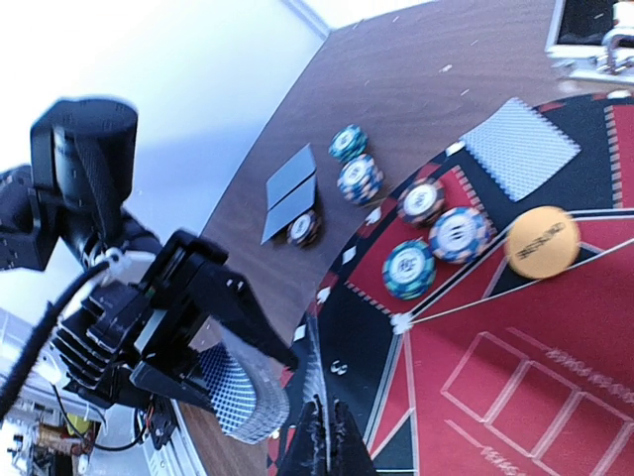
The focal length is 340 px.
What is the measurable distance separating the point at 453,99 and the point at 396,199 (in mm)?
121

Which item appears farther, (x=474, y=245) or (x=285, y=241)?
(x=285, y=241)

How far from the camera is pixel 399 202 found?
271mm

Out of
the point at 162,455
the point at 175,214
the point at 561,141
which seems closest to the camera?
the point at 561,141

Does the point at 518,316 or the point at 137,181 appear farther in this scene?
the point at 137,181

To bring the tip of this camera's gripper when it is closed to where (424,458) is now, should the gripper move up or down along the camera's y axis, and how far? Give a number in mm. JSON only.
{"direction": "down", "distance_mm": 85}

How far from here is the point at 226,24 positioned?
0.553 metres

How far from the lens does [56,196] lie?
170 millimetres

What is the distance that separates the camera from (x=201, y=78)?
0.557 m

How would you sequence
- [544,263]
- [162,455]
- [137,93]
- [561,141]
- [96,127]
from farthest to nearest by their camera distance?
[137,93]
[162,455]
[561,141]
[544,263]
[96,127]

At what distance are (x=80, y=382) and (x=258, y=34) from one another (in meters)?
0.681

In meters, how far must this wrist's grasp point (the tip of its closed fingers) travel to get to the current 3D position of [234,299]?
0.103

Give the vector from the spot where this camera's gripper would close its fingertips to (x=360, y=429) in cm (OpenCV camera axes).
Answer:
(2.6, 8.4, 11.9)

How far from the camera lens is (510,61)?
0.860 ft

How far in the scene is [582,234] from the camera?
0.164m

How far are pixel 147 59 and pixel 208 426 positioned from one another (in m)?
0.590

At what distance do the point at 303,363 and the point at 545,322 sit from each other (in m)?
0.196

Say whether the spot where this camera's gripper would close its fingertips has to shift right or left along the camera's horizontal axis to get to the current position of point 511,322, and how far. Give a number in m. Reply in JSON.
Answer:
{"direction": "right", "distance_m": 0.113}

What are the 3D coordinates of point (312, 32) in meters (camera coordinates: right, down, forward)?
(-0.021, -0.451, 0.656)

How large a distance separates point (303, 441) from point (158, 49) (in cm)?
64.8

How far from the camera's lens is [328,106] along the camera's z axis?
1.521 feet

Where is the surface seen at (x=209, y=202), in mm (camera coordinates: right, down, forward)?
(-217, -63, 624)

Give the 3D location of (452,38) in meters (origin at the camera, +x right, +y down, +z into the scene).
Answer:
(0.158, -0.239, 0.339)

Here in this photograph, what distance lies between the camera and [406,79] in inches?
14.26

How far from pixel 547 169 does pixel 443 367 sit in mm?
155

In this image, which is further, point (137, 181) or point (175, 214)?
point (175, 214)

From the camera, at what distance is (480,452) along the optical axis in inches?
5.95
